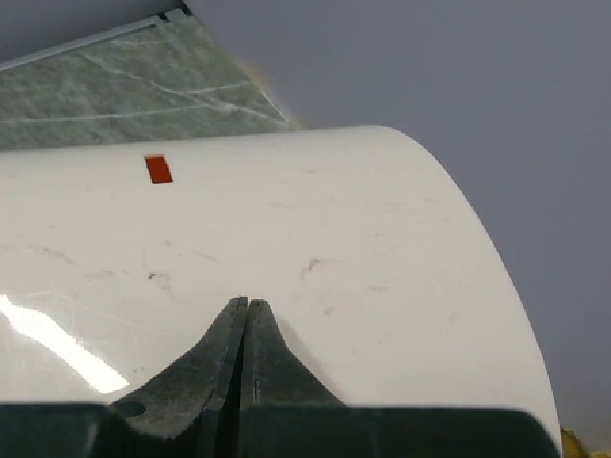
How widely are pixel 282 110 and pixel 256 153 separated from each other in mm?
367

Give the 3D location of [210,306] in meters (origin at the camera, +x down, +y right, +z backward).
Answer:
(0.023, -0.027, -0.152)

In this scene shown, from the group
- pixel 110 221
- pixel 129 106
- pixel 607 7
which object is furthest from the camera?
pixel 129 106

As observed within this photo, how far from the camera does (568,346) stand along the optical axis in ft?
1.313

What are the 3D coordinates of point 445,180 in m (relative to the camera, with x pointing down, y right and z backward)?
(-0.017, 0.051, -0.199)

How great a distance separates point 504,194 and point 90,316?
1.065ft

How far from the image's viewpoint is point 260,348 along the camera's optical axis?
10.4 centimetres

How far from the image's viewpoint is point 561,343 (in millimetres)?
403

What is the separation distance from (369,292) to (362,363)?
0.077 ft

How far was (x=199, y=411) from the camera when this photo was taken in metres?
0.072

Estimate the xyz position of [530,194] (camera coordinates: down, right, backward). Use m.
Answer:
(-0.023, 0.154, -0.377)

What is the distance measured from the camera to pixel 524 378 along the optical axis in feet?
0.507

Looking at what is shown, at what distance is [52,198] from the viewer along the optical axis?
0.164 meters

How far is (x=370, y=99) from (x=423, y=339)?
33.4 centimetres

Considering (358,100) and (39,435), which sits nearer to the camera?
(39,435)

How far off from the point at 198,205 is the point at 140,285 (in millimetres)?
35

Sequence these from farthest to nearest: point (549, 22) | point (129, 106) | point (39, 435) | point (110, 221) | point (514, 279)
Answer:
1. point (129, 106)
2. point (514, 279)
3. point (549, 22)
4. point (110, 221)
5. point (39, 435)

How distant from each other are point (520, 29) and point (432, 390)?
10.53 inches

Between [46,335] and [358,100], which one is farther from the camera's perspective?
[358,100]

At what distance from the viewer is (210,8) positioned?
0.586 meters

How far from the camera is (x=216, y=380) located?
0.087 meters

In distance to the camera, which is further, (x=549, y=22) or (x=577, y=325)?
(x=577, y=325)

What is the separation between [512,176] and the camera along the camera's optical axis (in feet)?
1.252
